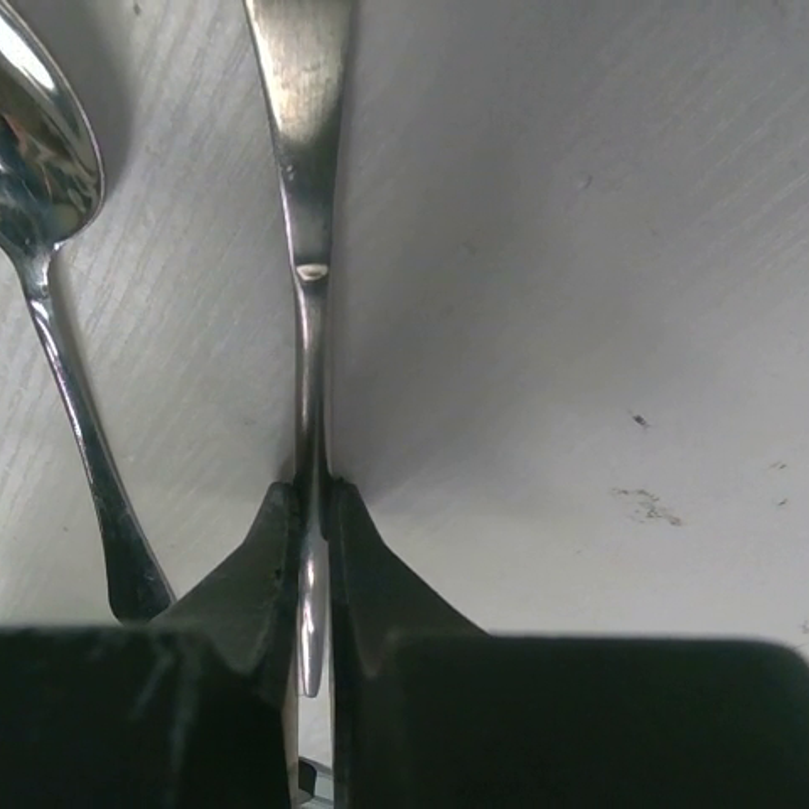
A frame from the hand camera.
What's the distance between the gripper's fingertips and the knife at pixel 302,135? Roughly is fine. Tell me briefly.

0.08 m in a straight line.

